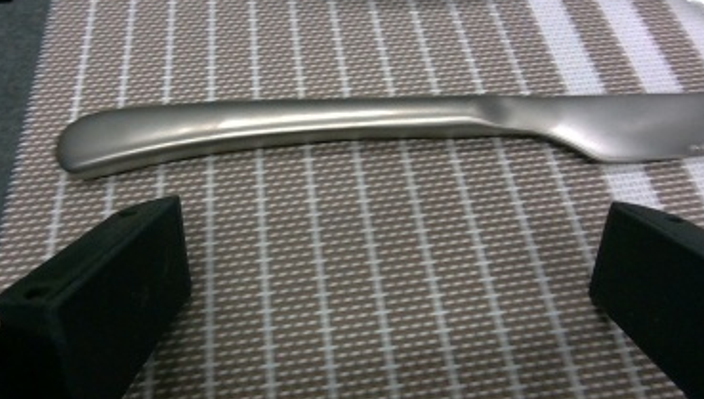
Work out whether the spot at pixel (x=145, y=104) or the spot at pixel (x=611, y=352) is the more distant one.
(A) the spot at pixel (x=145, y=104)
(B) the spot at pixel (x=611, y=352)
(A) the spot at pixel (x=145, y=104)
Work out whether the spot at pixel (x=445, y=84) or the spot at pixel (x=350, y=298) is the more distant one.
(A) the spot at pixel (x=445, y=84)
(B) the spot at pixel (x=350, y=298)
(A) the spot at pixel (x=445, y=84)
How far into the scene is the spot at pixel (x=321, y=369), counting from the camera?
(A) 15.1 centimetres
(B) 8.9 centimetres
(B) 8.9 centimetres
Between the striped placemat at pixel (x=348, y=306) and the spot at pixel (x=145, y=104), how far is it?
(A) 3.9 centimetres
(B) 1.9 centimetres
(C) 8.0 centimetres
(C) 8.0 centimetres
